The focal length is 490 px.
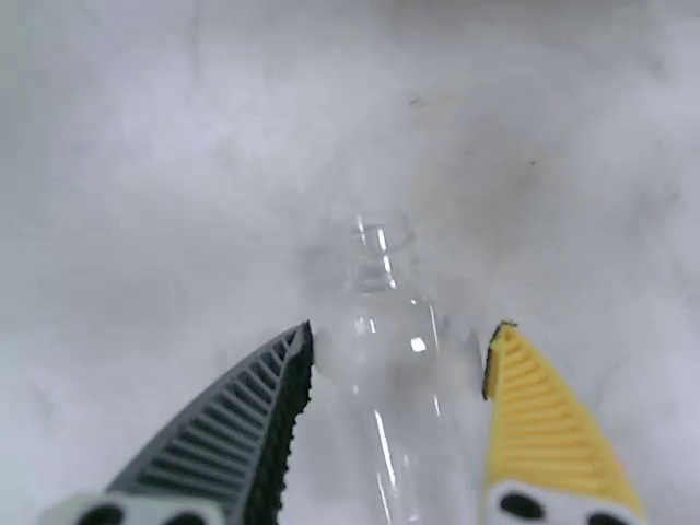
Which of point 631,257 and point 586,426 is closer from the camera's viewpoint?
point 586,426

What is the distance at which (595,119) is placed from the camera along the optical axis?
0.132 metres

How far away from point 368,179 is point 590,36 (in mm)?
67

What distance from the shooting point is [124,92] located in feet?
0.430

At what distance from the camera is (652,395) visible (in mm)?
156

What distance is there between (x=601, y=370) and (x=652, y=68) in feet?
0.289

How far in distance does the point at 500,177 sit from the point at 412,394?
73 millimetres

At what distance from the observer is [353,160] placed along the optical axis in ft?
0.442

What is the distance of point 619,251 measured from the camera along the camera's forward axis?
143 millimetres

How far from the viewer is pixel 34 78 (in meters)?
0.133

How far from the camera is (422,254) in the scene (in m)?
0.144

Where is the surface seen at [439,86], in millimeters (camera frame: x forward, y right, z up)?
(130, 23, 46)

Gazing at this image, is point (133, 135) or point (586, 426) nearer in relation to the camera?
point (586, 426)

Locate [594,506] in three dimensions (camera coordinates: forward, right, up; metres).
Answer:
(0.073, 0.036, -0.036)

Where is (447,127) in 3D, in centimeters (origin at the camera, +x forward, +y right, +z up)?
(13.3, 2.6, 3.7)

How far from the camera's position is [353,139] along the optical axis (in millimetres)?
133

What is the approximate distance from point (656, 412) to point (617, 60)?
108mm

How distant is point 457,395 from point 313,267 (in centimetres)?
6.3

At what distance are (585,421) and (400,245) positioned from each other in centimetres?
6.8

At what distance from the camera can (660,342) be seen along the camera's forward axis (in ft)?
0.493
